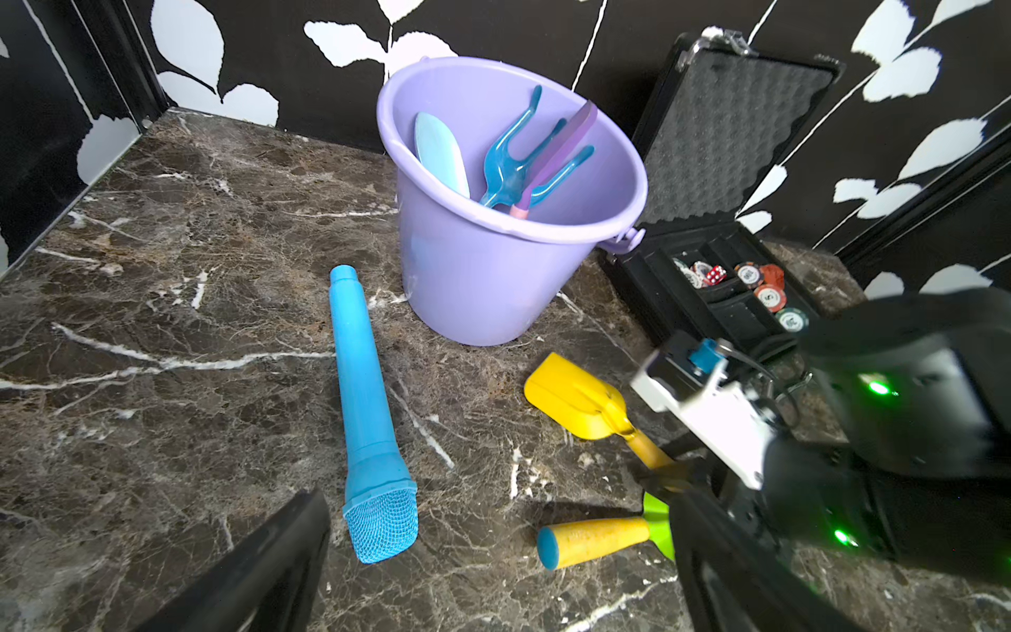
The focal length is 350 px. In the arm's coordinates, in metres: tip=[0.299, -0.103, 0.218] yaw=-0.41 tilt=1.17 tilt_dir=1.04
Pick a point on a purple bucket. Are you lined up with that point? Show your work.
Purple bucket: pixel (464, 275)
Going straight down, the gripper lands at: (419, 572)
Offset right in the image ≈ 0.001 m
Offset up in the image ≈ 0.164 m
Image right, in the arm's axes = (cos(yaw), sin(yaw)) = (cos(-0.41), sin(-0.41)) = (0.917, -0.399)
Image up, in the arm's axes = (-sin(yaw), cos(yaw)) = (0.399, 0.917)
Move = offset right * image right + offset up * image up = 0.001 * (0.917, -0.399) + 0.164 * (0.399, 0.917) = (0.066, 0.150) m
Goal = tip + move = (0.299, -0.103) + (0.066, 0.150) = (0.365, 0.047) m
Length of the move = sqrt(0.066^2 + 0.150^2) = 0.164 m
Lined up (within 0.02 m)? 0.164 >= 0.02, so no
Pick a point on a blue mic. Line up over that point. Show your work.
Blue mic: pixel (367, 393)
Going straight down, the gripper lands at: (419, 572)
Offset right in the image ≈ -0.056 m
Offset up in the image ≈ 0.102 m
Image right, in the arm's axes = (cos(yaw), sin(yaw)) = (cos(-0.41), sin(-0.41)) = (0.917, -0.399)
Image up, in the arm's axes = (-sin(yaw), cos(yaw)) = (0.399, 0.917)
Move = offset right * image right + offset up * image up = -0.056 * (0.917, -0.399) + 0.102 * (0.399, 0.917) = (-0.011, 0.116) m
Goal = tip + move = (0.299, -0.103) + (-0.011, 0.116) = (0.288, 0.013) m
Length of the move = sqrt((-0.011)^2 + 0.116^2) = 0.117 m
Lined up to begin with (within 0.02 m)? 0.117 >= 0.02, so no
